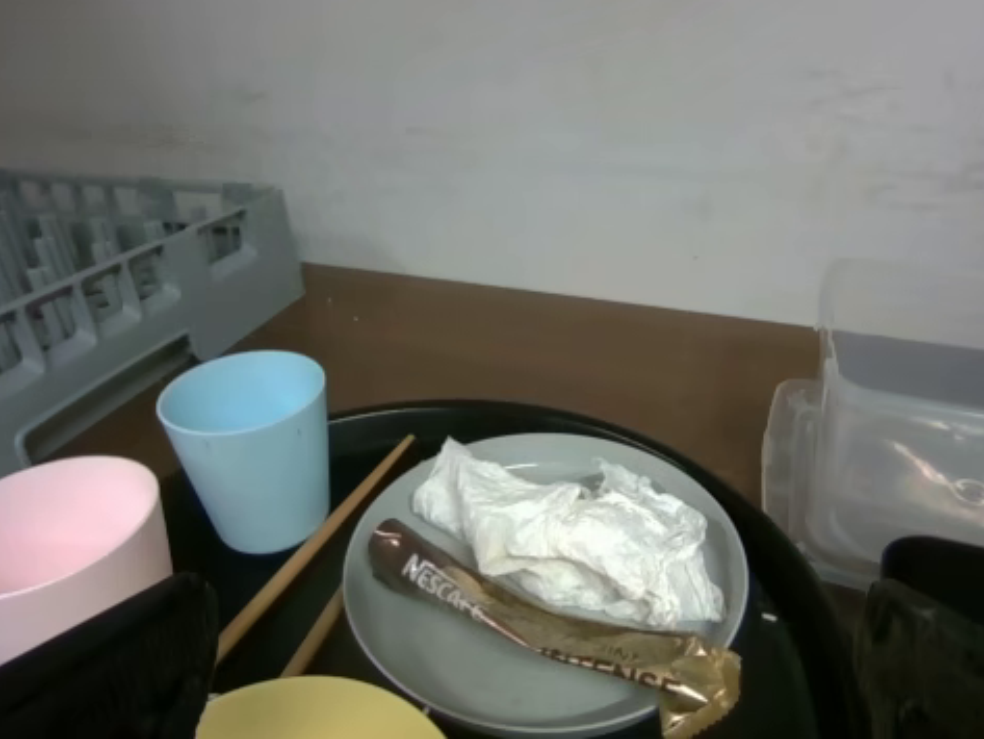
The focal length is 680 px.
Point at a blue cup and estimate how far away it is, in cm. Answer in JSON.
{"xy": [240, 409], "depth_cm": 35.5}
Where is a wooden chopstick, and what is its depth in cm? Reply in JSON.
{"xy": [296, 563], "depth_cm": 33.2}
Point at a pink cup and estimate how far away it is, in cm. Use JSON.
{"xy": [46, 548], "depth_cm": 27.0}
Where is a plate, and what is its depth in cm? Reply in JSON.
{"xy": [519, 696], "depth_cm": 27.4}
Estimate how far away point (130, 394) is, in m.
0.479
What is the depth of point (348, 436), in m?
0.426
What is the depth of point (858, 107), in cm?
50.7
